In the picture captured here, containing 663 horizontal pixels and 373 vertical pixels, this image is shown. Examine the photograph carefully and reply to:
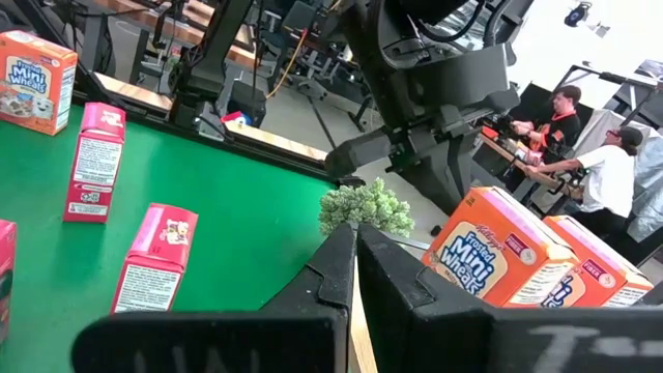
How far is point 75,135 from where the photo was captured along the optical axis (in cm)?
52.5

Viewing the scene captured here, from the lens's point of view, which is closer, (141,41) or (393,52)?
(393,52)

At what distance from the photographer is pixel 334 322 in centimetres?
4.0

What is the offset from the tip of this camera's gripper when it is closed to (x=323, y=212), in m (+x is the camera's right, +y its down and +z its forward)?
(-0.020, 0.021, 0.416)

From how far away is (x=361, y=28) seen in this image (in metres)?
0.275

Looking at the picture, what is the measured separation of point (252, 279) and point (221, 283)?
43 mm

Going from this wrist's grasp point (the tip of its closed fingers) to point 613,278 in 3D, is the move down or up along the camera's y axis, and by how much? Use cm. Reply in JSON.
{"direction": "down", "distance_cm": 4.5}

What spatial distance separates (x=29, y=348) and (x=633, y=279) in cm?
46.1

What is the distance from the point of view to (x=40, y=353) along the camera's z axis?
27.4cm

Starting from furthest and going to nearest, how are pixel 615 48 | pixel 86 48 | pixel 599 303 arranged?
pixel 615 48, pixel 86 48, pixel 599 303

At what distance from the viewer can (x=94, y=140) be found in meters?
0.346

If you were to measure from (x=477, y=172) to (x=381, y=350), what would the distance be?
386.7cm

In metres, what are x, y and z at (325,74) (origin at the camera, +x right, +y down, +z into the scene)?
(-0.059, -1.610, 4.815)

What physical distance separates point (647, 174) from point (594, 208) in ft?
2.369

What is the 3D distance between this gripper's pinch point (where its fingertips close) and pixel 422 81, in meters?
0.185

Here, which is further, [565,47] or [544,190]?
[565,47]

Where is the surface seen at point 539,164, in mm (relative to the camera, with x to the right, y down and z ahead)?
(1936, -216, 3118)

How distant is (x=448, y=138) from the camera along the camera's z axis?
27.8 cm

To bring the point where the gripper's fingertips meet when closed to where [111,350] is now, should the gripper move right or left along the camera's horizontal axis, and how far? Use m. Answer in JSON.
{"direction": "left", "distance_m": 0.034}

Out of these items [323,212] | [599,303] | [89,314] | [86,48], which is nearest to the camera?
[599,303]

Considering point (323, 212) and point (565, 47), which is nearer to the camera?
point (323, 212)

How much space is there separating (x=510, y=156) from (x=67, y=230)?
137.83 inches

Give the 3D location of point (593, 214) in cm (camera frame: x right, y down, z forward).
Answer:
(276.6, 28.8, 353.2)

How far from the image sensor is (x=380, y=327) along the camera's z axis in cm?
7.7

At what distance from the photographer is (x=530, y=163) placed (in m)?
3.118

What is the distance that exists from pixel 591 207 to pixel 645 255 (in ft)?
2.723

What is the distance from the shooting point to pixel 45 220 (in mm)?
376
